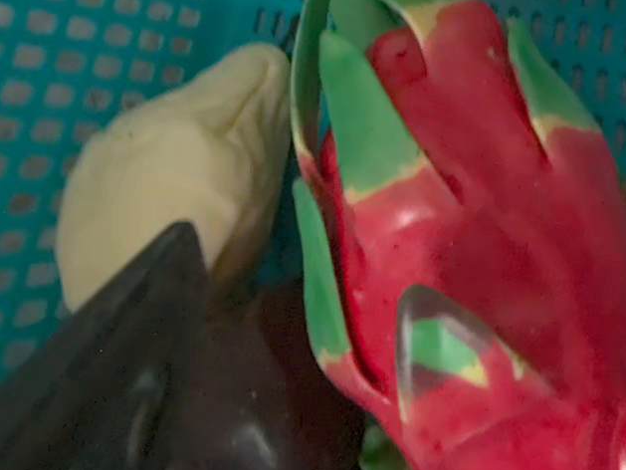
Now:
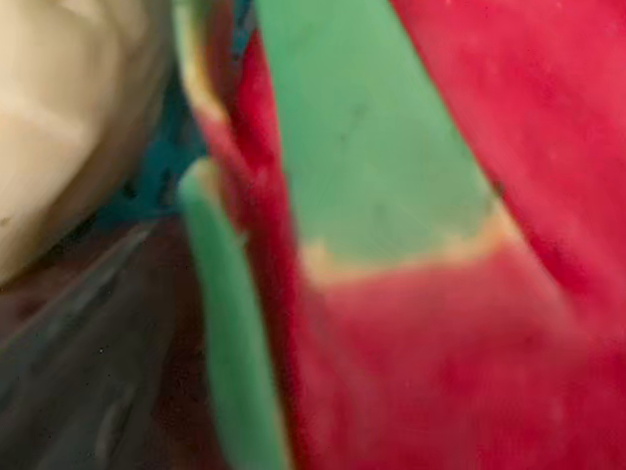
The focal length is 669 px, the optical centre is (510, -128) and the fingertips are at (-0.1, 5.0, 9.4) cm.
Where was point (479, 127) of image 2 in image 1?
[420, 132]
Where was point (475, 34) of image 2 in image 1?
[422, 99]
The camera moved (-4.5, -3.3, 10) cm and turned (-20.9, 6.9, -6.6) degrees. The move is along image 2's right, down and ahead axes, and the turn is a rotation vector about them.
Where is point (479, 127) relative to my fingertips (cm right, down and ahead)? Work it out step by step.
Match in image 1: (420, 132)
Lens distortion: small, but non-square pixels can throw off triangulation
Depth by eye ≈ 7.5 cm
Right of the camera ≈ -0.4 cm
Down from the camera ≈ 2.7 cm
Offset = (right, down, depth) − fingertips = (-0.4, 2.7, 7.5) − (-0.1, 5.0, 9.4) = (-0.3, -2.3, -1.9) cm
Between the fingers? no
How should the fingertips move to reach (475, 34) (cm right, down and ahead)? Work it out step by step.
Match in image 1: (422, 99)
Lens distortion: small, but non-square pixels can throw off triangulation
Depth by eye ≈ 8.2 cm
Right of the camera = (x − centre x) × depth / focal length = (475 − 510) × 8.2 / 669 = -0.4 cm
Down from the camera = (y − centre y) × depth / focal length = (34 − (-128)) × 8.2 / 669 = 2.0 cm
Offset = (right, down, depth) − fingertips = (-0.4, 2.0, 8.2) − (-0.1, 5.0, 9.4) = (-0.3, -3.0, -1.2) cm
Between the fingers? no
